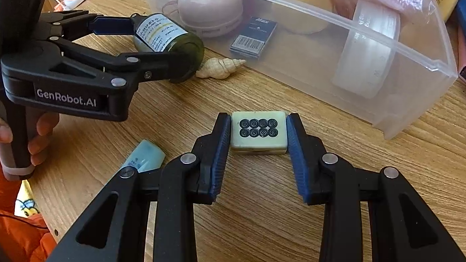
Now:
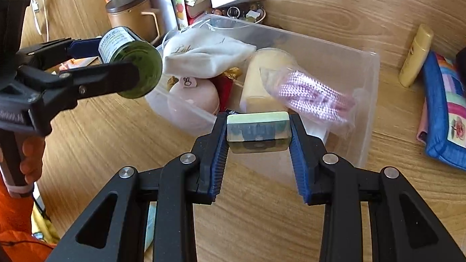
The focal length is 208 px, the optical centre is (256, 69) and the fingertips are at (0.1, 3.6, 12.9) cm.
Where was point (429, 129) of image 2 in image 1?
out of view
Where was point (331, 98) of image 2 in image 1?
out of view
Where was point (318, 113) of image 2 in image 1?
out of view
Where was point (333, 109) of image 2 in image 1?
out of view
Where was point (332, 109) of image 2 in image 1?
out of view
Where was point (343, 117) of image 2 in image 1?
out of view
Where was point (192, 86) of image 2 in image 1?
out of view
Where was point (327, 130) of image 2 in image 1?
[399, 16]
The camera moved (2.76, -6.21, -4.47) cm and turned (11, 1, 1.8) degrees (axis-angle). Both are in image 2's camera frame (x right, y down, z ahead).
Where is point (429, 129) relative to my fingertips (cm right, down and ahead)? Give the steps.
In image 1: out of view, so can't triangulate
Estimated depth ≈ 17.0 cm
Right of the camera ≈ 20.1 cm
Down from the camera ≈ 6.9 cm
Offset = (right, down, depth) − fingertips = (20.1, 6.9, 17.0) − (0.1, 3.6, 12.9) = (20.0, 3.3, 4.1) cm
Is that point where the fingertips would close? no
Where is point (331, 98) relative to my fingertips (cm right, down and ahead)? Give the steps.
In image 1: out of view, so can't triangulate
Estimated depth ≈ 14.9 cm
Right of the camera ≈ 5.7 cm
Down from the camera ≈ 2.2 cm
Offset = (right, down, depth) − fingertips = (5.7, 2.2, 14.9) − (0.1, 3.6, 12.9) = (5.6, -1.4, 2.0) cm
Is that point where the fingertips would close? no
